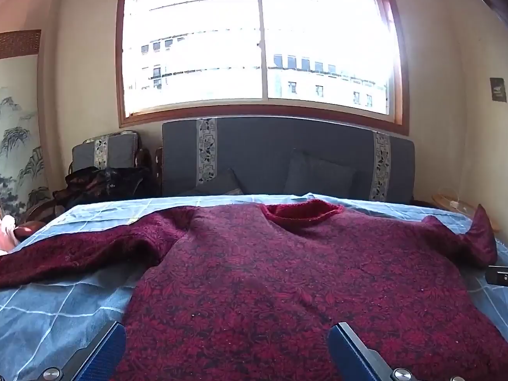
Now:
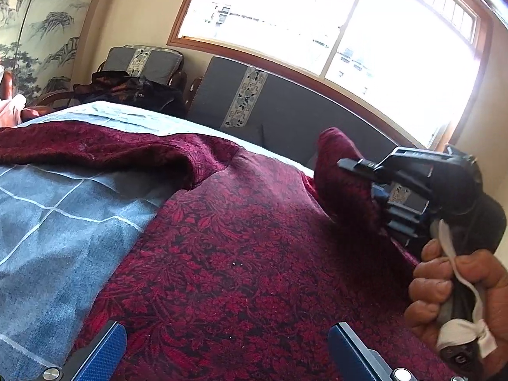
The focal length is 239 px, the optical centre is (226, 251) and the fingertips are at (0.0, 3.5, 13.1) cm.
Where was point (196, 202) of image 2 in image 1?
[160, 275]
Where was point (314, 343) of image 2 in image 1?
[273, 359]
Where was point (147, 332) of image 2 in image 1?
out of view
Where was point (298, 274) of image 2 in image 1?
[251, 304]
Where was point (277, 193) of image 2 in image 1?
[233, 238]
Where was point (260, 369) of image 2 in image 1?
out of view
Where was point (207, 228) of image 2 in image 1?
[170, 293]
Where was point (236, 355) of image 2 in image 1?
out of view
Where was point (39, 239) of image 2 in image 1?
[53, 339]
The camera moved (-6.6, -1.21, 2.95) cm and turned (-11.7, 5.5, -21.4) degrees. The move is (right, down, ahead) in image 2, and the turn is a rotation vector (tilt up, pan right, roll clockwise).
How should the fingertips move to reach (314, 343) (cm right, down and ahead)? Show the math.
Same point in image 1: (273, 359)
Lens distortion: too large to triangulate
Estimated depth: about 14.6 cm
Right of the camera: about 6.0 cm
Down from the camera: about 6.3 cm
Offset = (right, down, depth) - fingertips = (6.0, 6.3, 14.6) - (0.0, 3.5, 13.1) = (6.0, 2.8, 1.5) cm
Between the fingers? no
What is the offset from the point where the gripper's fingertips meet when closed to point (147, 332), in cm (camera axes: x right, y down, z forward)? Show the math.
Same point in image 1: out of view, so can't triangulate
Estimated depth: about 12.0 cm
Right of the camera: about -4.3 cm
Down from the camera: about 4.4 cm
Offset = (right, down, depth) - fingertips = (-4.3, 4.4, 12.0) - (0.0, 3.5, 13.1) = (-4.3, 0.9, -1.1) cm
Between the fingers? maybe
